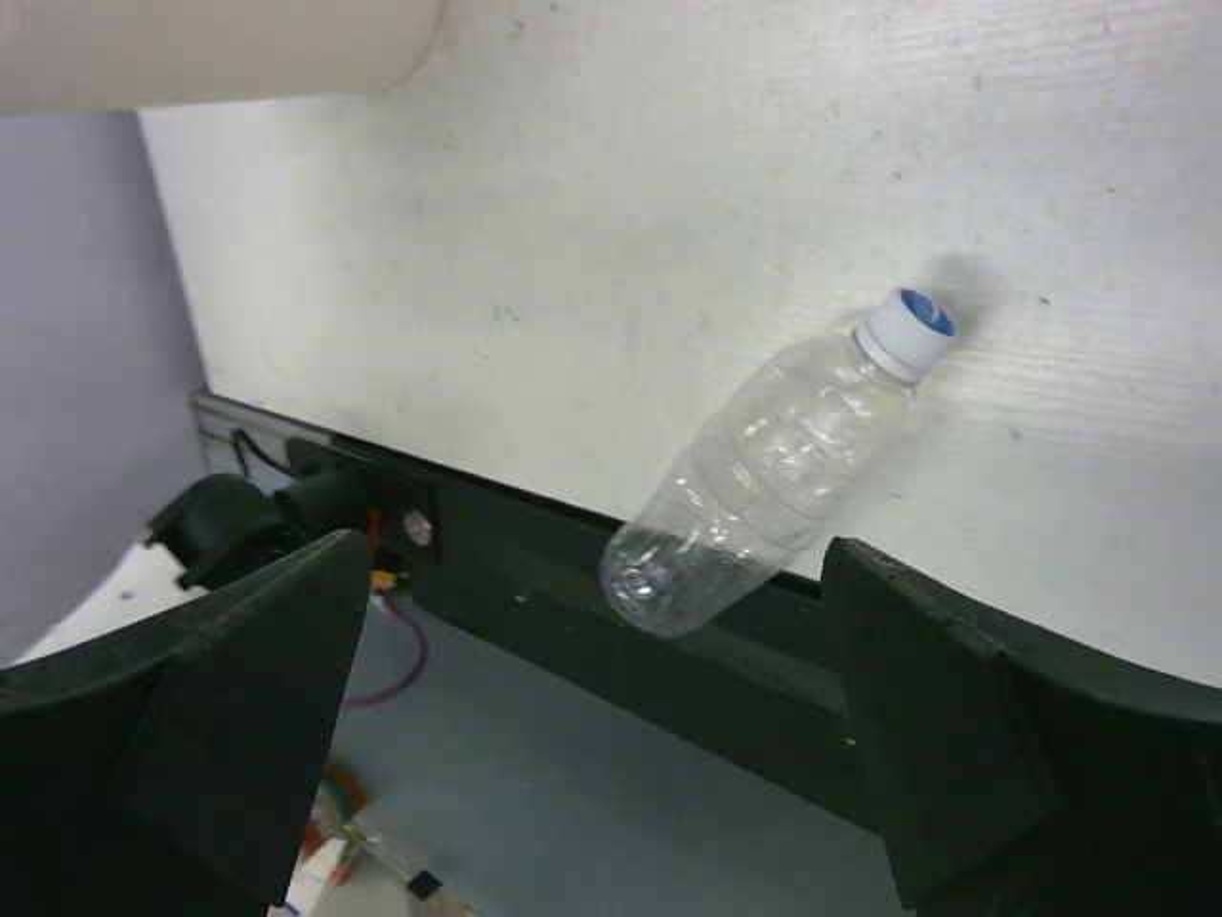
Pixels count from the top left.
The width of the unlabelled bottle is 7 centimetres.
